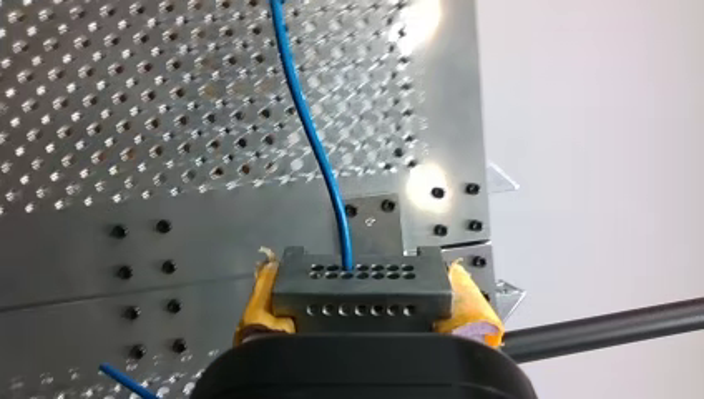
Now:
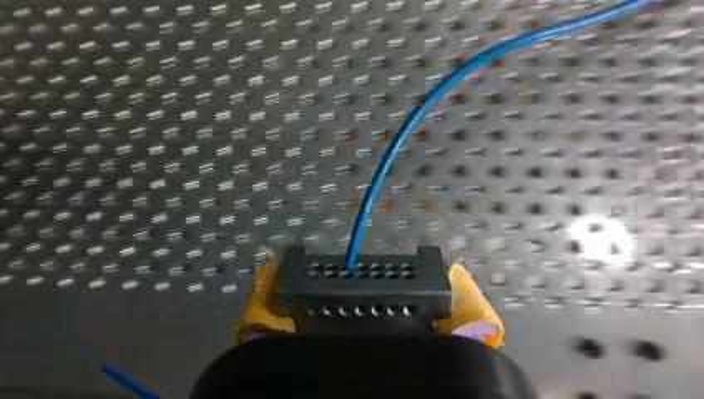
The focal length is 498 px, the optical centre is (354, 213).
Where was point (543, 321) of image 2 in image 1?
[88, 215]
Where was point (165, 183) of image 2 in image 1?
out of view
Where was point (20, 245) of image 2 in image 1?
out of view
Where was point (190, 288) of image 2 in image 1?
out of view
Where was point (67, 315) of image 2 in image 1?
out of view
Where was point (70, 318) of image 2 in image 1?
out of view
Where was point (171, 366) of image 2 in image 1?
out of view
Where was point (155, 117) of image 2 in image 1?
out of view
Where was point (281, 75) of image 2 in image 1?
out of view
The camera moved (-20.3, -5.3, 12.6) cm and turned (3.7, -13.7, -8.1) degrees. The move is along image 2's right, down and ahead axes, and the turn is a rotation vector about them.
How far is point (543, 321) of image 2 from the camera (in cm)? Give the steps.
In image 1: (88, 215)
Lens distortion: small
With the camera's turn undone = (88, 215) rotated by (-3.7, 13.7, 8.1) degrees = (226, 219)
Shift in x = 226 − 543 = -317 px
Pixels from centre = 226 − 354 = -128 px
Depth = (focal length × move right − pixels from centre × move ahead) / shift = (498 × (-20.3) − (-128) × 12.6) / (-317) = (-10109.4 − (-1612.8)) / (-317) = -8496.6 / (-317) = 26.8 cm
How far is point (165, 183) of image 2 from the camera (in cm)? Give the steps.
In image 1: out of view, so can't triangulate
Depth ≈ 29.0 cm
